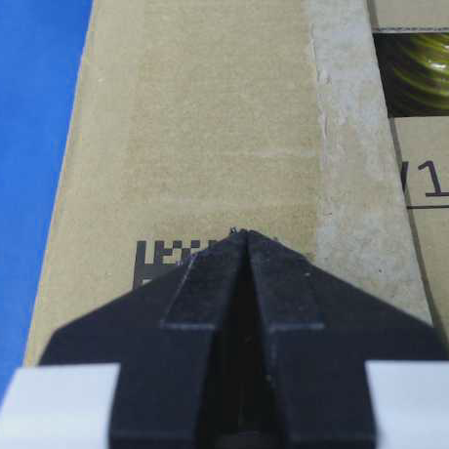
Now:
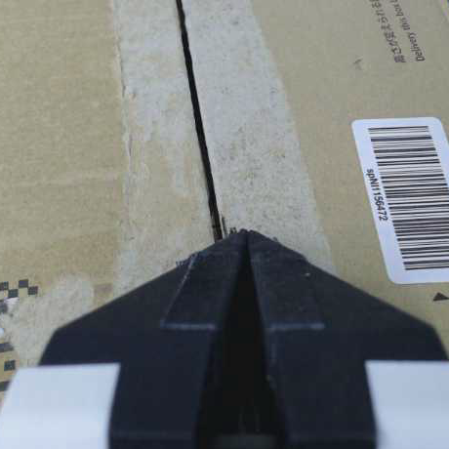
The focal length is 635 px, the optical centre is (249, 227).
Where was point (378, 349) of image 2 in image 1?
on the gripper
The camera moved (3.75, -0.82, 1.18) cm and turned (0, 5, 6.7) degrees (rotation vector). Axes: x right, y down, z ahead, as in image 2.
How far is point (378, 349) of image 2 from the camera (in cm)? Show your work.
Same point in image 1: it moves with the camera, so can't triangulate
Depth ≈ 8.3 cm
